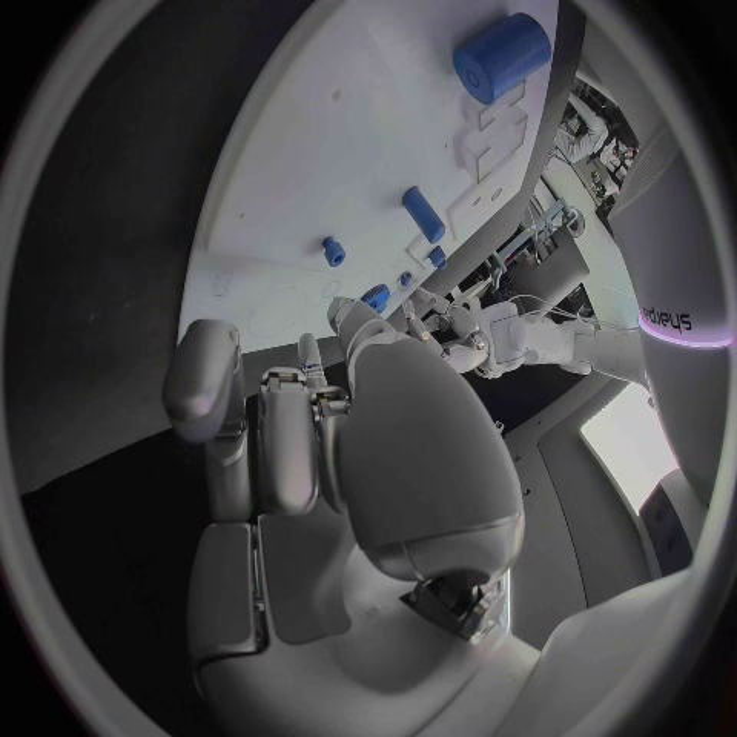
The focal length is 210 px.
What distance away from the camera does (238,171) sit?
60mm

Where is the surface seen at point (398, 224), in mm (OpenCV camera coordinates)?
(31, -100, 163)

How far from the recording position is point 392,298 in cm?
36.1

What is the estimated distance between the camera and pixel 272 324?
194mm

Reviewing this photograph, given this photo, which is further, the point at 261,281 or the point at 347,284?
the point at 347,284

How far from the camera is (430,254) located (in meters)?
0.270

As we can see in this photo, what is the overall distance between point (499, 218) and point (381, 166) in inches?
16.41

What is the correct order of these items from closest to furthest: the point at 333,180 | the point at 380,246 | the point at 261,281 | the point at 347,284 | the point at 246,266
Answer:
the point at 333,180, the point at 246,266, the point at 261,281, the point at 380,246, the point at 347,284

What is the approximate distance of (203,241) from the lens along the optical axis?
84mm

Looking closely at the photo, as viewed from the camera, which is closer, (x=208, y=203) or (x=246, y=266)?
(x=208, y=203)

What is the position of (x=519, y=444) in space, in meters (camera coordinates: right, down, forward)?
(1.918, 0.759, 2.035)

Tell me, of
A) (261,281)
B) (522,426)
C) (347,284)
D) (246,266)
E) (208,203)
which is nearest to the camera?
(208,203)

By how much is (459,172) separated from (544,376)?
284.8 cm

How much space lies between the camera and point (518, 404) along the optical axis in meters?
2.276

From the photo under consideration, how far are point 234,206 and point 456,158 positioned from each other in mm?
186

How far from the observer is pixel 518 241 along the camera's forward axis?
39.70 inches

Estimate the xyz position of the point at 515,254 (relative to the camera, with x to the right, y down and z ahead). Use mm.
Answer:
(1088, -648, 1157)

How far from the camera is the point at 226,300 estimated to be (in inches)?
5.05

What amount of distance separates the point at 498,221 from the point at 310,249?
0.457 metres

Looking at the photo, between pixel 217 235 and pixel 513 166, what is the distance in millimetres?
326

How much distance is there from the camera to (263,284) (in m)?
0.143

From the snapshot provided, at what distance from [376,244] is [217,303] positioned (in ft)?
0.446

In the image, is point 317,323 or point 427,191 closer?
point 427,191
